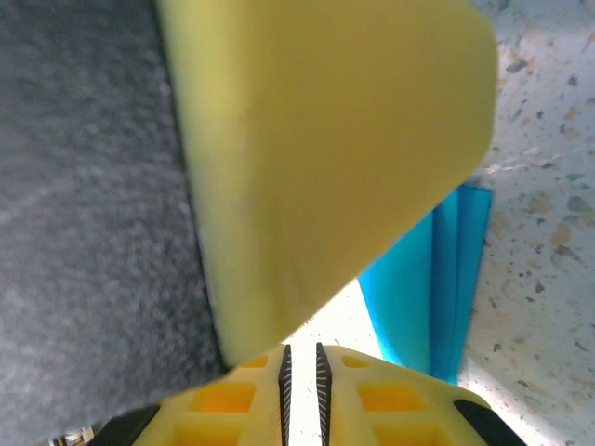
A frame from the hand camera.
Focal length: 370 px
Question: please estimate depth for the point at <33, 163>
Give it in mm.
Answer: The depth is 25 millimetres.

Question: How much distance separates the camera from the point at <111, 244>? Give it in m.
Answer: Around 0.028 metres.

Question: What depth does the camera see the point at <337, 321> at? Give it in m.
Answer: Somewhere near 0.126 metres.

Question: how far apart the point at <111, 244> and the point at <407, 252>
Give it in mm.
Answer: roughly 78 millimetres

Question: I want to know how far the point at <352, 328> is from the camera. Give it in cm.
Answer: Roughly 12.1 centimetres.

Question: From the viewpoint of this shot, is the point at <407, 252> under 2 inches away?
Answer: No.

